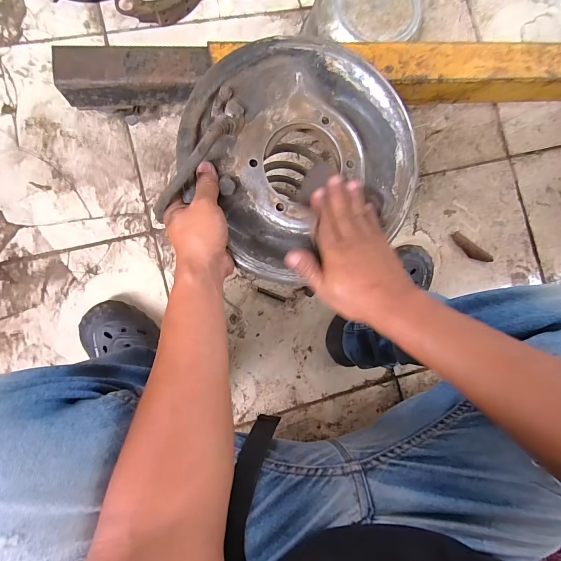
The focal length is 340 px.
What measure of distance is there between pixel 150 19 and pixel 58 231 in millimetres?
443

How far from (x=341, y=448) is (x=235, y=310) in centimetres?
35.0

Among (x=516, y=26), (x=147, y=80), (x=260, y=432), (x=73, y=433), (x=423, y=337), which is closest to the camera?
(x=73, y=433)

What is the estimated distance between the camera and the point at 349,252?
0.357 m

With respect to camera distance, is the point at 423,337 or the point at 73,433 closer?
the point at 73,433

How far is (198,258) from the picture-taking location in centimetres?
32.1

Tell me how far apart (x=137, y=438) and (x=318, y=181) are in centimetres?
31.1

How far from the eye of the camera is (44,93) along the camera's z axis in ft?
2.094

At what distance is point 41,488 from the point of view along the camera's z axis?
0.210m

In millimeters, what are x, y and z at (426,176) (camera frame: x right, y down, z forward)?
(323, -230, 752)

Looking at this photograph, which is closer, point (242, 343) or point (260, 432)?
point (260, 432)

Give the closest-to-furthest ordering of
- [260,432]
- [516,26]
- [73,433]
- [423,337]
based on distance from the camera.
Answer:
[73,433] → [423,337] → [260,432] → [516,26]

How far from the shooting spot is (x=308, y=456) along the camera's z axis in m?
0.367

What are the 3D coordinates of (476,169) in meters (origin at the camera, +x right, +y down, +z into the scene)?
(0.444, -0.251, 0.770)

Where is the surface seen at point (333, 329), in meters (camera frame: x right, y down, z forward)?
(0.103, 0.093, 0.653)

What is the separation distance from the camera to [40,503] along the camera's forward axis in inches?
8.19

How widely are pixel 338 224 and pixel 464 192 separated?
53.2 centimetres

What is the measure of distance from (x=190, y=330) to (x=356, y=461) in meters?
0.223

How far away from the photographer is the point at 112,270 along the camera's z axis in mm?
648

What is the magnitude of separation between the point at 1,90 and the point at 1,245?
287mm

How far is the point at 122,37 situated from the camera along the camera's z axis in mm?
657

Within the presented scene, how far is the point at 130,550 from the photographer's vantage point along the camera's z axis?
209 millimetres

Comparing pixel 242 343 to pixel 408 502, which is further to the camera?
pixel 242 343
